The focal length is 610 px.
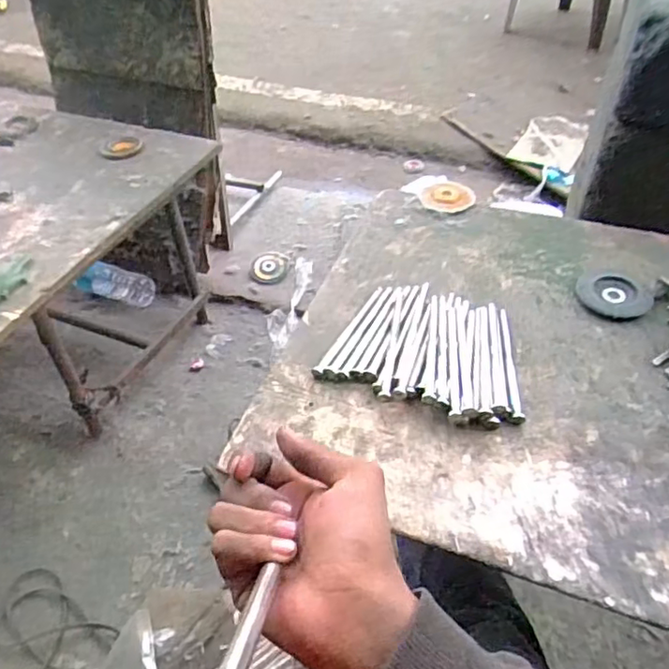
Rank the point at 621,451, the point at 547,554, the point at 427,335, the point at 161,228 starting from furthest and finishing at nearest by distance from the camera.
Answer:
1. the point at 161,228
2. the point at 427,335
3. the point at 621,451
4. the point at 547,554

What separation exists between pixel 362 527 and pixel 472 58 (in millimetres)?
2457

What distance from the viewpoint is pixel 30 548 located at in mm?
1035

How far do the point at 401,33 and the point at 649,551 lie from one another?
2382mm

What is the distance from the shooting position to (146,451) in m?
1.178

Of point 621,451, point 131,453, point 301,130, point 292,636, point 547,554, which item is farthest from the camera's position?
point 301,130

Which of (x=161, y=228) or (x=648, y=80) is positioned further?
(x=161, y=228)

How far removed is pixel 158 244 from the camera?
4.674ft

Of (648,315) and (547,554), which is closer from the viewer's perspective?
(547,554)

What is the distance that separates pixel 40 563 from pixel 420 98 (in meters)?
1.922

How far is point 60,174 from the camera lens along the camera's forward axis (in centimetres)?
113.5

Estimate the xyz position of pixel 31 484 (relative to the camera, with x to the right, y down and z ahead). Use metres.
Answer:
(-0.559, 0.277, 1.121)

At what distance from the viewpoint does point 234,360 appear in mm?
1321

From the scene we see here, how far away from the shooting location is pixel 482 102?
2167mm

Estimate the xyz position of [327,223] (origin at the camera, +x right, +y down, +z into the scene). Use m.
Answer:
(-0.018, -0.292, 1.600)

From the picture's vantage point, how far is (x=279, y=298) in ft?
4.593

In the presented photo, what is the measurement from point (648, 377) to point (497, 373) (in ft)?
0.589

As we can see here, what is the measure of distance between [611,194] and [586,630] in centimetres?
68.5

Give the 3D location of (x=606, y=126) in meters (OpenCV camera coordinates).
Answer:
(0.417, -0.319, 0.932)

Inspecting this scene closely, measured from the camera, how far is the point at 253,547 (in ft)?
0.985

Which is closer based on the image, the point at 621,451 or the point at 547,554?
the point at 547,554

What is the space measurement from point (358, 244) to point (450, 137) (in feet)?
4.332

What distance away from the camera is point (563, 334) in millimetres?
768
